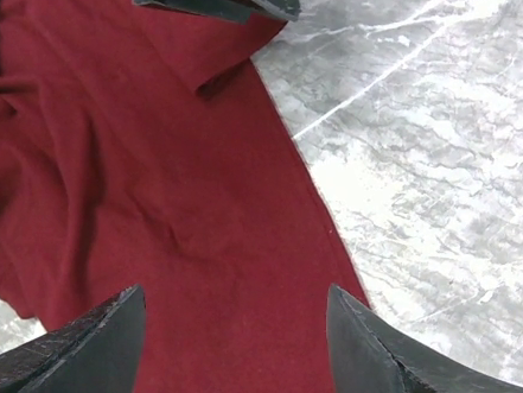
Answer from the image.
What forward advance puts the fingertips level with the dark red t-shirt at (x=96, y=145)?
roughly 21.8 centimetres
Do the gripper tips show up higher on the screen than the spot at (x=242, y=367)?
yes
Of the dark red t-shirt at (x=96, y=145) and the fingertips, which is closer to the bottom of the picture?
the fingertips
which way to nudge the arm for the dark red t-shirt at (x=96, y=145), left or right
left
